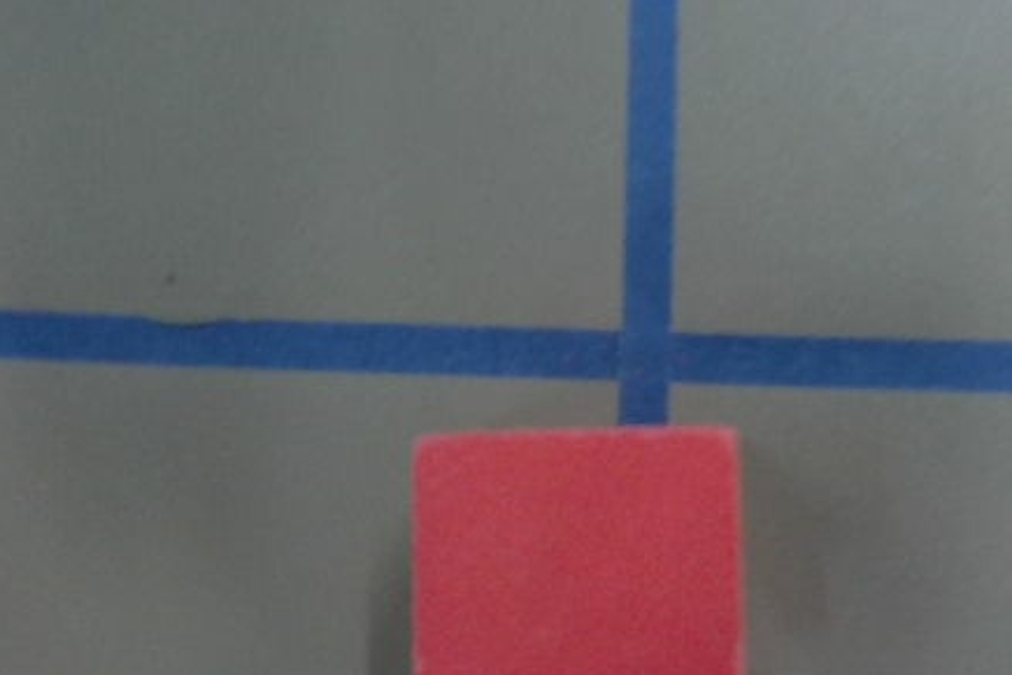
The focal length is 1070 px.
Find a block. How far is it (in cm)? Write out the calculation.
Location: (578, 552)
Endpoints: (415, 599), (740, 599)
Apparent size = 740 - 415 = 325 px
Actual size ≈ 5.0 cm
Depth = focal length * actual size / apparent size = 1070 * 5.0 / 325 = 16.5 cm
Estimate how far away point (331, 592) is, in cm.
21.5
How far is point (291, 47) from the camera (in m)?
0.226
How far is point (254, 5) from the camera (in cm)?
22.7
